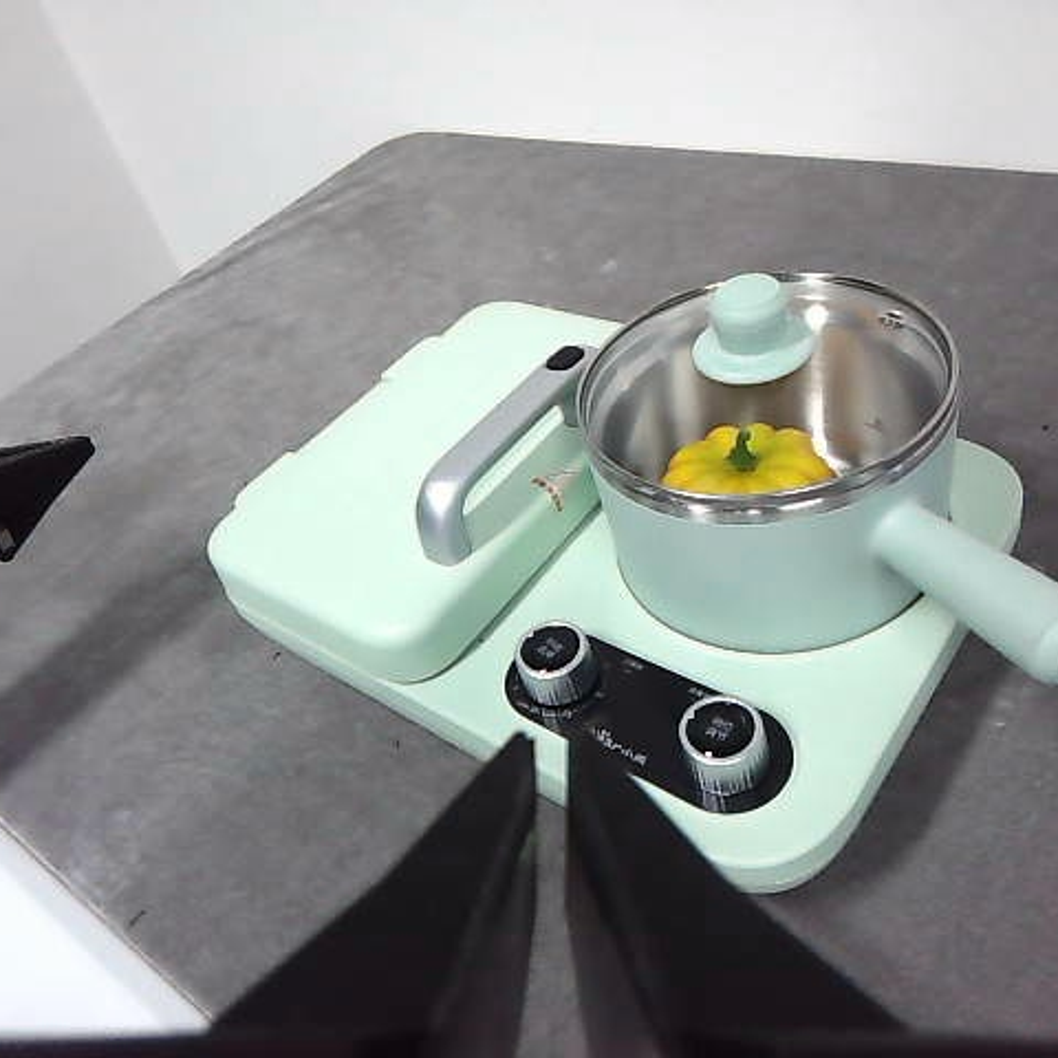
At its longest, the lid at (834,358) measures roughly fifteen centimetres.
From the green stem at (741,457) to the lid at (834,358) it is six centimetres.
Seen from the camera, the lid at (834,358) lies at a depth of forty-four centimetres.
